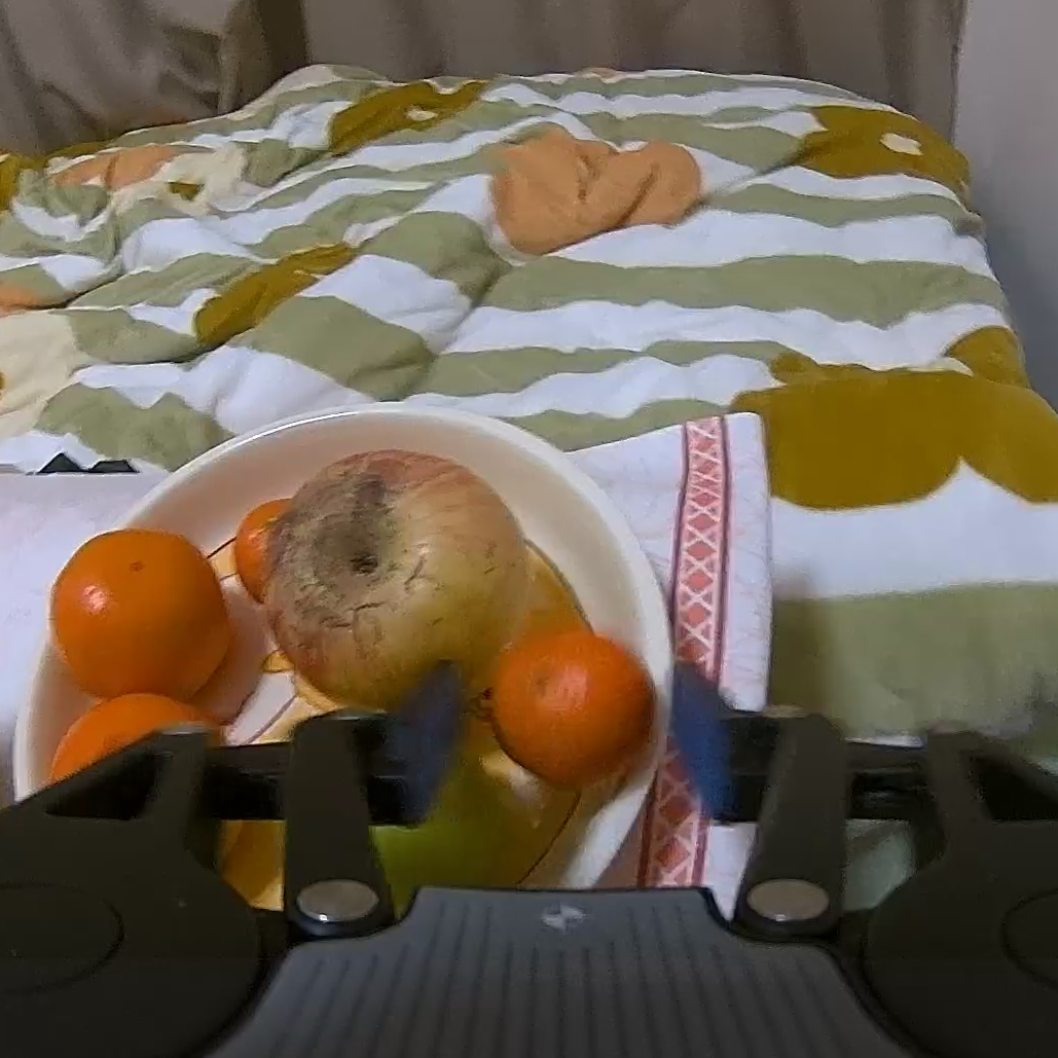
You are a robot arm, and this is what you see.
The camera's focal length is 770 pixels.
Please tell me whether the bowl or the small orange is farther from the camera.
The bowl.

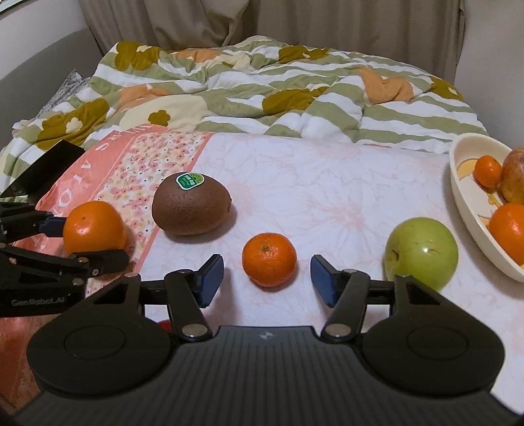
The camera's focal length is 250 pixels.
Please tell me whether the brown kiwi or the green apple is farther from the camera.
The brown kiwi.

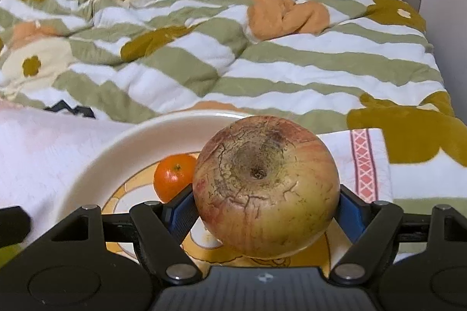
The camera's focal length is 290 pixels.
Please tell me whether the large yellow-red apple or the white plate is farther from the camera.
The white plate.

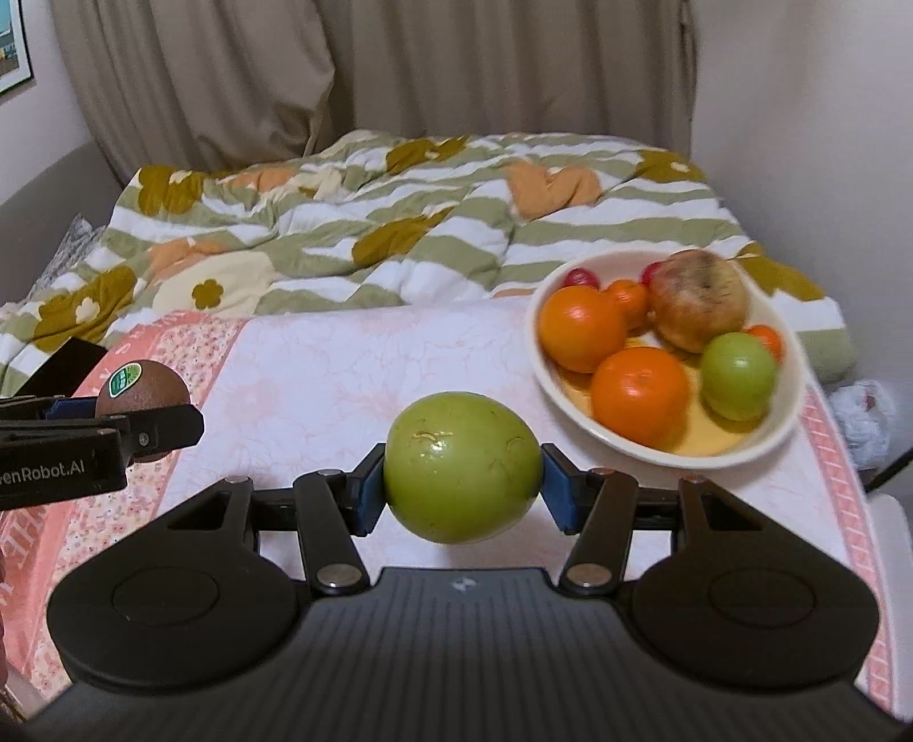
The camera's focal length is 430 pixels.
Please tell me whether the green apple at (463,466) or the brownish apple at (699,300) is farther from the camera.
The brownish apple.

